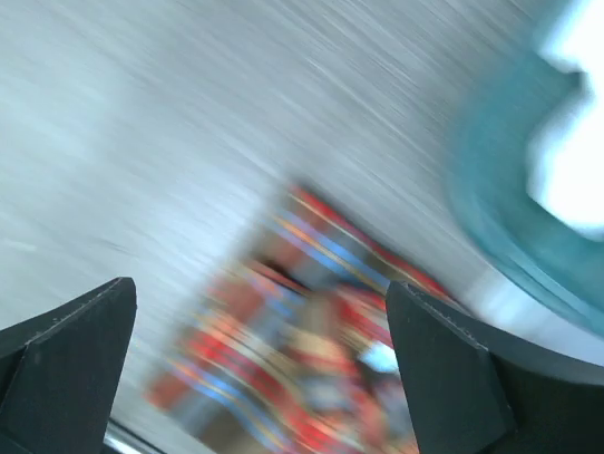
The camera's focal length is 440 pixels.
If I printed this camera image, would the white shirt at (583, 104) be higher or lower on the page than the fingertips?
The white shirt at (583, 104) is higher in the camera image.

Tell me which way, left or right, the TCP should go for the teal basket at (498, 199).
It's right for the teal basket at (498, 199).

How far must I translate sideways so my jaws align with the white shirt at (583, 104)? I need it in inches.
Around 9.6 inches right.

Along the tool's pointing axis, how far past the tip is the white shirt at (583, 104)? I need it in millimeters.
Approximately 210 millimeters.

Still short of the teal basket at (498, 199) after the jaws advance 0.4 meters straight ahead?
no

